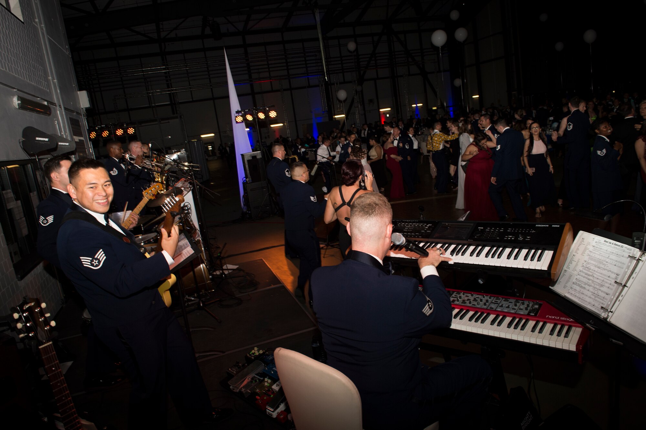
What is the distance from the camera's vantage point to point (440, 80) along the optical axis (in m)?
25.0

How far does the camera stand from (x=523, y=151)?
6.32 m

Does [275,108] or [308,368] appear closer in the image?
[308,368]

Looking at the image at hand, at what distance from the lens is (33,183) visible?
5.10 metres

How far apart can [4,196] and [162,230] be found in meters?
3.32

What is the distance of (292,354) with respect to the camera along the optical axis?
5.52 feet

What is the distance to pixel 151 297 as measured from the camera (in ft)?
7.55

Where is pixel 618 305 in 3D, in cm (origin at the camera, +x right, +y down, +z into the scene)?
(146, 45, 184)

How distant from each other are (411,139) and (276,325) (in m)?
7.28

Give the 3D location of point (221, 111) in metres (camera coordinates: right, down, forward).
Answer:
(-6.23, -6.32, 22.75)

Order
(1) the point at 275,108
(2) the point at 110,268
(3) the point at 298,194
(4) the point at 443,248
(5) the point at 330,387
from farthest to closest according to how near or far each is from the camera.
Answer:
(1) the point at 275,108, (3) the point at 298,194, (4) the point at 443,248, (2) the point at 110,268, (5) the point at 330,387

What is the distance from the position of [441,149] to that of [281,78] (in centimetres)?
862

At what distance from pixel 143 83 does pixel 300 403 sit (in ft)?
72.5

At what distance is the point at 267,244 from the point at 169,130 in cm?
1095

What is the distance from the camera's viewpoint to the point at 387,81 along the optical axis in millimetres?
24750

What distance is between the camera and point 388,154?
9516mm

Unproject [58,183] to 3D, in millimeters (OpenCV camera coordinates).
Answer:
(-2534, -300, 3561)

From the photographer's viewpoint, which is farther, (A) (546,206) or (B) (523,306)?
(A) (546,206)

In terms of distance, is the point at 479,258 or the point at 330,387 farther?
the point at 479,258

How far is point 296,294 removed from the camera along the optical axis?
16.1 ft

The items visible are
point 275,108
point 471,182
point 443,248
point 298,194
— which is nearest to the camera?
point 443,248

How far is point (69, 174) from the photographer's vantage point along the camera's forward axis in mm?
2195

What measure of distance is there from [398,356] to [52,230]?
10.5ft
